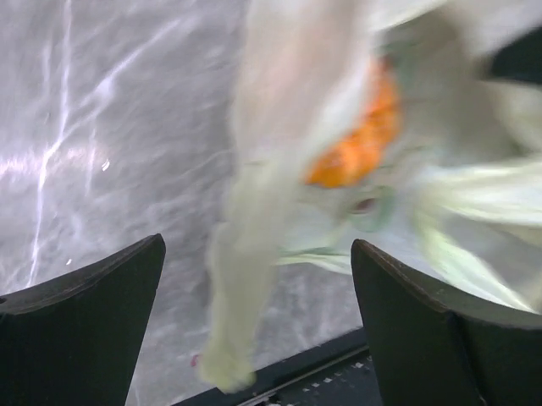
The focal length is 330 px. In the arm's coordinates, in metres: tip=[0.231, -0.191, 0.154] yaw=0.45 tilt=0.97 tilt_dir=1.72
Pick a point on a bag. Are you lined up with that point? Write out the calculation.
Bag: at (311, 223)
Spot straight below the gripper: (196, 229)
Offset right in the image ~ 0.107 m
Offset up in the image ~ 0.005 m
Image right, in the arm's axes = (cos(yaw), sin(yaw)) = (cos(0.45), sin(0.45)) = (0.900, 0.435)
Image up, in the arm's axes = (-sin(yaw), cos(yaw)) = (-0.435, 0.900)
Move = offset right * image right + offset up * image up = 0.107 * (0.900, 0.435) + 0.005 * (-0.435, 0.900) = (0.094, 0.051) m
New position = tip + move = (0.231, -0.191) + (0.094, 0.051) = (0.325, -0.140) m
Distance to move = sqrt(0.094**2 + 0.051**2) = 0.107 m
Lined up (within 0.02 m)? 0.107 >= 0.02, so no
